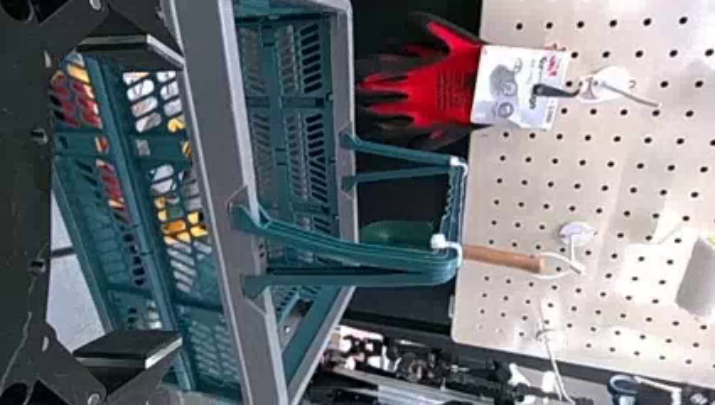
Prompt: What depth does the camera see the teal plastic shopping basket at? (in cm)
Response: 22 cm

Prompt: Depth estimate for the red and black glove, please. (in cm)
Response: 38 cm

